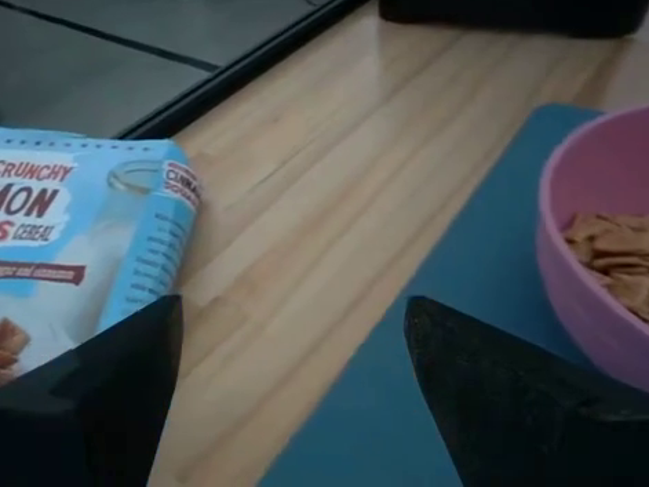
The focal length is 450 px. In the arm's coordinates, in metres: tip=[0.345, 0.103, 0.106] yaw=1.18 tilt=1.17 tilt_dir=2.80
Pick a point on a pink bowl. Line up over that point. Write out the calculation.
Pink bowl: pixel (622, 169)
Where the gripper would land: (322, 481)
Error right in the image ~ 0.150 m
Error up in the image ~ 0.103 m
Image right, in the arm's axes = (cos(yaw), sin(yaw)) = (cos(1.18), sin(1.18)) = (0.381, 0.925)
Image up, in the arm's axes = (-sin(yaw), cos(yaw)) = (-0.925, 0.381)
Move = error right * image right + error up * image up = 0.150 * (0.381, 0.925) + 0.103 * (-0.925, 0.381) = (-0.038, 0.178) m
New position = tip + move = (0.345, 0.103) + (-0.038, 0.178) = (0.307, 0.281) m
Distance to move = sqrt((-0.038)**2 + 0.178**2) = 0.182 m
Already lined up (within 0.02 m)? 0.182 >= 0.02, so no
